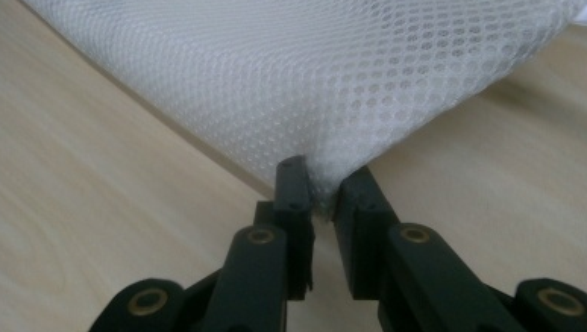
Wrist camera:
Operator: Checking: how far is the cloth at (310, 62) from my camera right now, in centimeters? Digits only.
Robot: 10.5
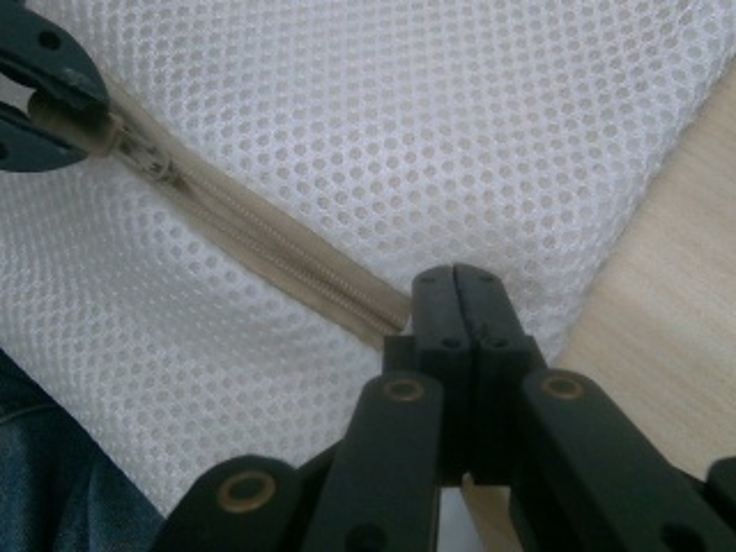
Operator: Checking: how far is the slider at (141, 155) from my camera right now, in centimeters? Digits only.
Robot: 12.6
